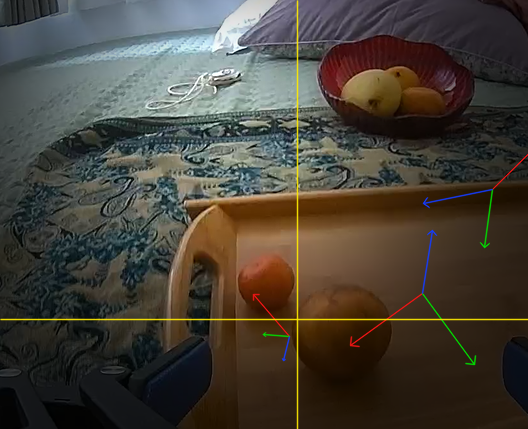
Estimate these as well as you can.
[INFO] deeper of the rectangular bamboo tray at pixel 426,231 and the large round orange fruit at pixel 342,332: rectangular bamboo tray
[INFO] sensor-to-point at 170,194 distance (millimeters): 461
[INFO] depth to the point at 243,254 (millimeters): 359
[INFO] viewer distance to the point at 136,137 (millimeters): 596
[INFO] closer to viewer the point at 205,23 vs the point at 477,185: point at 477,185
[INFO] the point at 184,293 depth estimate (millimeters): 274
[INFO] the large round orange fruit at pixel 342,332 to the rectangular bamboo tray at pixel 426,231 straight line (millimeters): 174
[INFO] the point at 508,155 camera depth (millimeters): 504
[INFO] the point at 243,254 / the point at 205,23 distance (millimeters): 1477
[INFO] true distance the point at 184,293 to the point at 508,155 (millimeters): 417
